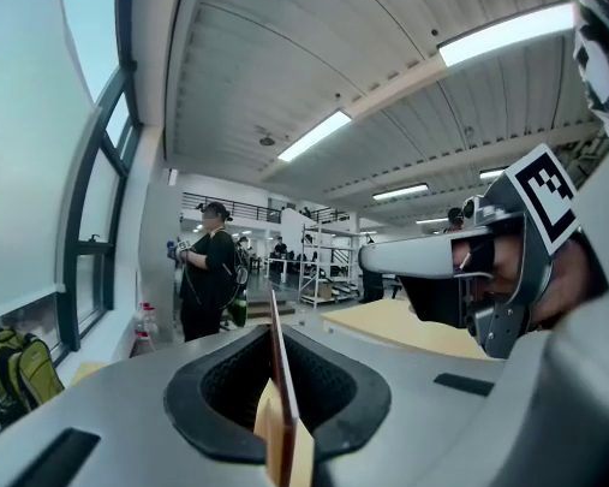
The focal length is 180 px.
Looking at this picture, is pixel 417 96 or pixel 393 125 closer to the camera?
pixel 417 96

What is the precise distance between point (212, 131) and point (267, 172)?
1.365 m

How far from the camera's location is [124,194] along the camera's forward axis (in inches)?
51.87

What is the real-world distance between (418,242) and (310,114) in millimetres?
2449

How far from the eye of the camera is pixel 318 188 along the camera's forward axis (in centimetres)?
440.9

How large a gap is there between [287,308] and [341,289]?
1.886m

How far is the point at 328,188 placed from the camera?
4416 mm

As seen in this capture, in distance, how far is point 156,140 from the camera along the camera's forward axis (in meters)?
1.530

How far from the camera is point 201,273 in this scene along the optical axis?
52.61 inches

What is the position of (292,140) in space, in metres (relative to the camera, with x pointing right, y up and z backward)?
(-0.140, 1.556, -2.520)

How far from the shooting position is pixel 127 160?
51.72 inches

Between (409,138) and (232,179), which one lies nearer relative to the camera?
(409,138)

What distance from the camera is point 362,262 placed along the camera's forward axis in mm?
163

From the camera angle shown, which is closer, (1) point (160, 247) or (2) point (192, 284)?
(2) point (192, 284)

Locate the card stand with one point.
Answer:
(279,372)

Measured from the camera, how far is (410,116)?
1912 mm

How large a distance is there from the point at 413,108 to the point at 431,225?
4.630 meters

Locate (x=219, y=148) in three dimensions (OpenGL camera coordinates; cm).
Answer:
(-139.0, 162.4, -262.7)
